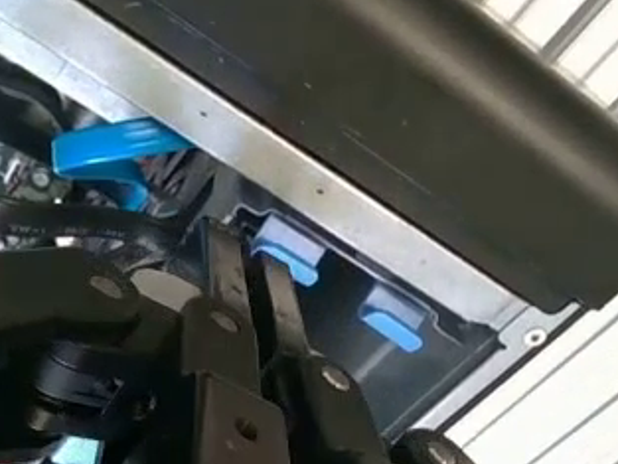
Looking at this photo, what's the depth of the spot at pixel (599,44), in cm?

32.2

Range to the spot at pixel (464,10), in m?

0.154

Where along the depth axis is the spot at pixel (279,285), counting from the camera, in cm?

15.5

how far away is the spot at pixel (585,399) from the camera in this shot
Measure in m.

0.415

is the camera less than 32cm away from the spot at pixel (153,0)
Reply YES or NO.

YES

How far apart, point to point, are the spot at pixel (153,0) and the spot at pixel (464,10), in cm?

5.8

